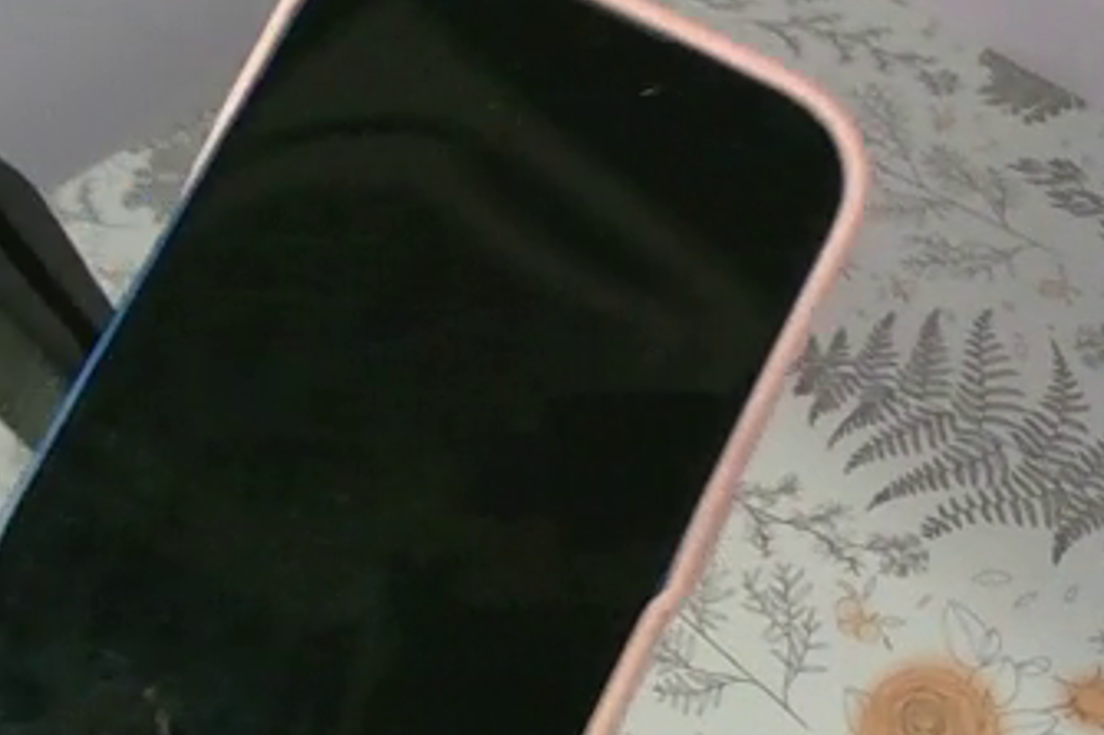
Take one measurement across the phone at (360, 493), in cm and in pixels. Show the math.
Actual size ≈ 7.2 cm
Edges: (94, 355), (647, 642)
Apparent size = √((647 - 94)² + (642 - 355)²) = 623 px
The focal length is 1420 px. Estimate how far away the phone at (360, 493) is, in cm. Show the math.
Distance = focal length × actual size / apparent size = 1420 × 7.2 / 623 = 16.4 cm
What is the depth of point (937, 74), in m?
0.656
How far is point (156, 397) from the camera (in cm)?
16.2
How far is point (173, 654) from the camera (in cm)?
15.9
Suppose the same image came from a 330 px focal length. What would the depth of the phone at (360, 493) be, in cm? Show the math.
Distance = focal length × actual size / apparent size = 330 × 7.2 / 623 = 3.8 cm
